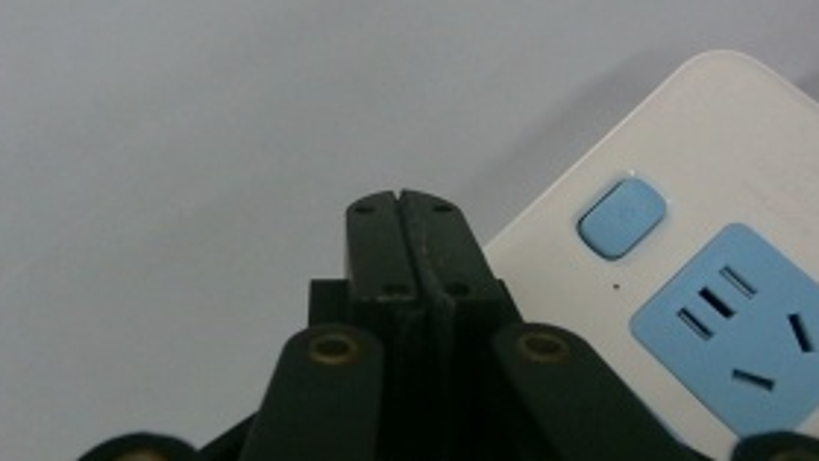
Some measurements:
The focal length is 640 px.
Distance of the small blue switch at pixel (623, 215) from the lens?
=> In camera coordinates, the small blue switch at pixel (623, 215) has a depth of 13.7 cm.
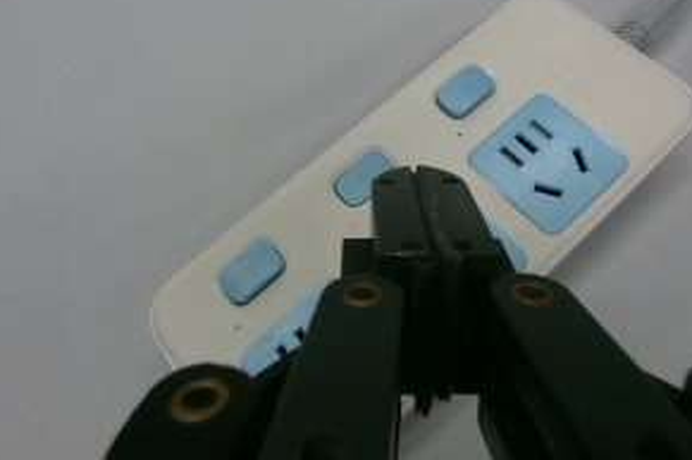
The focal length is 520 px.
Distance of the small blue switch at pixel (468, 89) from the lens?
=> In camera coordinates, the small blue switch at pixel (468, 89) has a depth of 16.1 cm.
